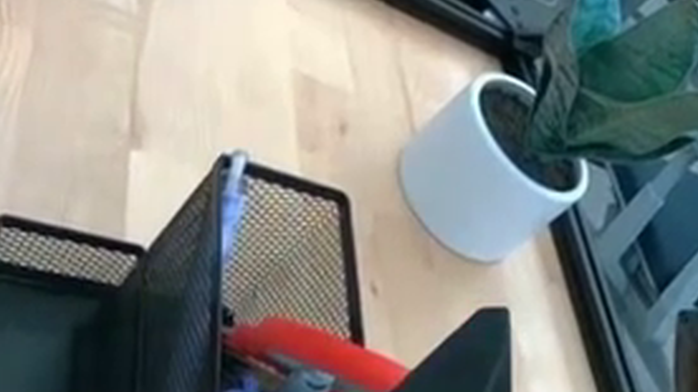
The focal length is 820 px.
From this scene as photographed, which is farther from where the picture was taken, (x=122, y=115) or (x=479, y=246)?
(x=479, y=246)

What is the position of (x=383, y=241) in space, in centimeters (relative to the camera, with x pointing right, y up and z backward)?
(2.1, -2.6, -46.4)

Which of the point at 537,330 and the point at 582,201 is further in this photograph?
the point at 582,201

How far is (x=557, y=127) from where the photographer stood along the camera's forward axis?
44.3cm

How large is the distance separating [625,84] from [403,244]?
15.7 cm

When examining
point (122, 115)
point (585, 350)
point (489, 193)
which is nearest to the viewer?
point (122, 115)

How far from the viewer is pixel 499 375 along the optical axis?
83 mm

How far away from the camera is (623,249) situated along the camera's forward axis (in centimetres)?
152.5

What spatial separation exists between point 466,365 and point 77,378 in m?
0.272

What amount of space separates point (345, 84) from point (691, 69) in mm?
232

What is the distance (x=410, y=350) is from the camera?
42.7cm

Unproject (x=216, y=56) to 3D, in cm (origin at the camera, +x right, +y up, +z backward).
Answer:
(-7.0, 7.6, -47.0)

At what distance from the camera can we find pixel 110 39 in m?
0.432

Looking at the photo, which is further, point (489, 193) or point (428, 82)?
point (428, 82)

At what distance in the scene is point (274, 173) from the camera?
0.304 m

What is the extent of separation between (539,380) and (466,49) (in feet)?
0.928

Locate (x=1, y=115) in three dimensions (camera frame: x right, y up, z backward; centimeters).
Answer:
(-14.1, 3.4, -37.3)

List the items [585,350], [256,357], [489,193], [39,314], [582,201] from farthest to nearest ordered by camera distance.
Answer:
[582,201]
[585,350]
[489,193]
[39,314]
[256,357]

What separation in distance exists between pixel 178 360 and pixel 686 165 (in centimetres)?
142.0

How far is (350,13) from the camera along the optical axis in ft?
1.876

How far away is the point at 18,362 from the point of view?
31.8 centimetres

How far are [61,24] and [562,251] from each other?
0.333 m

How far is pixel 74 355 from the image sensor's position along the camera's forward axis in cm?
33.2
